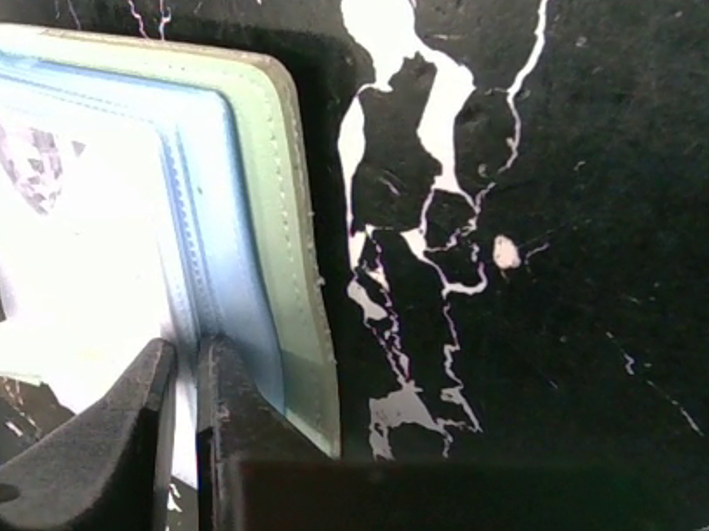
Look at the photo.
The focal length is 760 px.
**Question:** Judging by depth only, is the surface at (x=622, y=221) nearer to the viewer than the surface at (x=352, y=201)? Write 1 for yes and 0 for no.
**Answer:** 1

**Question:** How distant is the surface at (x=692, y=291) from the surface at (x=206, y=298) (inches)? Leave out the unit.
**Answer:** 3

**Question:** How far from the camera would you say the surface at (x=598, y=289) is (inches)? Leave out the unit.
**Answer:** 4

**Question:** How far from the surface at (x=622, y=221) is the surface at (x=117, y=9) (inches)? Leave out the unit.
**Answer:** 4

